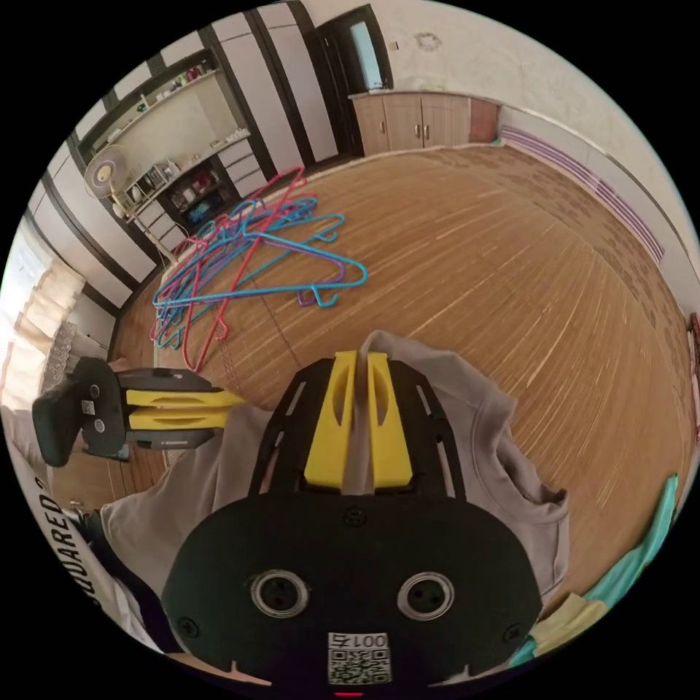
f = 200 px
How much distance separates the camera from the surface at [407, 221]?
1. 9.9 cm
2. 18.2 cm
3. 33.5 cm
3.
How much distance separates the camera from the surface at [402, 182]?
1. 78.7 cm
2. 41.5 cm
2.
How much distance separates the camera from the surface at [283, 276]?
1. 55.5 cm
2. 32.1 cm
2.
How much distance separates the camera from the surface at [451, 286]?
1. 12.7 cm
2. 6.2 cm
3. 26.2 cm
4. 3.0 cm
3.
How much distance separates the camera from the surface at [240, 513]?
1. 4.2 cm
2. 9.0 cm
1.
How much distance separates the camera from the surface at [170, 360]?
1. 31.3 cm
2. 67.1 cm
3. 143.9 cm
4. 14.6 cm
1.
